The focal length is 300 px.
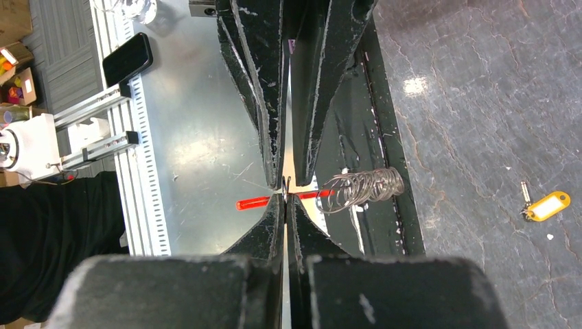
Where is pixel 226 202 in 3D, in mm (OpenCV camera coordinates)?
(-122, 72, 569)

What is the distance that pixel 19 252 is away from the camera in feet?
2.358

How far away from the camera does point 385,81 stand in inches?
18.34

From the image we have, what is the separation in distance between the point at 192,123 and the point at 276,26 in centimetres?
53.5

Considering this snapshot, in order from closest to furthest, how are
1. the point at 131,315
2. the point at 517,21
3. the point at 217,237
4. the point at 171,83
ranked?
the point at 131,315, the point at 517,21, the point at 217,237, the point at 171,83

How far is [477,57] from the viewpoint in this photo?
40.3 cm

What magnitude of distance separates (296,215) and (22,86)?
292.1cm

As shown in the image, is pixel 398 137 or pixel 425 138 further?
pixel 398 137

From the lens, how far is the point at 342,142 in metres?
0.477

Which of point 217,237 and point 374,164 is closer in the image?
point 374,164

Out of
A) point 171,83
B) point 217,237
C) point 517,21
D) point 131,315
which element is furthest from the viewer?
point 171,83

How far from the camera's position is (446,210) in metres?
0.422

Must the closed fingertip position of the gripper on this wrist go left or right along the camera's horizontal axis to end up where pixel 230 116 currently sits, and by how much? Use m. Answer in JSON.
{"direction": "left", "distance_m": 0.109}

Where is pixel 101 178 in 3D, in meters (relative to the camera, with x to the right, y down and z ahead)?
(-0.587, 0.042, 0.913)

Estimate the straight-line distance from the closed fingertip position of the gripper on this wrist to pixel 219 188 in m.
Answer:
0.447

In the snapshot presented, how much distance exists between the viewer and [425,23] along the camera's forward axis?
0.427m

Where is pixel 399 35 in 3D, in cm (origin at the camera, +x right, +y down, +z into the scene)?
(16.5, -19.4, 44.1)

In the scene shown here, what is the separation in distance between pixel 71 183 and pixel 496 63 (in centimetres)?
107.4

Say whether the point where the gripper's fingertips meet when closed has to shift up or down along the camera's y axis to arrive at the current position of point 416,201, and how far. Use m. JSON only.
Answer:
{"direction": "down", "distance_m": 0.037}

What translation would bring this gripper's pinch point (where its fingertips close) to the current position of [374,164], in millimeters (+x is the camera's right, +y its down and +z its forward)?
(133, -18, 310)

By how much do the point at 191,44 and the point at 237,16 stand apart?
0.567m

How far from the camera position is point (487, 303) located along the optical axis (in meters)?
0.031

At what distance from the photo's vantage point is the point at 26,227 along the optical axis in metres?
0.751

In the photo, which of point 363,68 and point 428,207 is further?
point 363,68

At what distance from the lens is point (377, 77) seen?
47.3 centimetres

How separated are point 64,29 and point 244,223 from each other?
2.403 m

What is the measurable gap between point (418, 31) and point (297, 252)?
456 mm
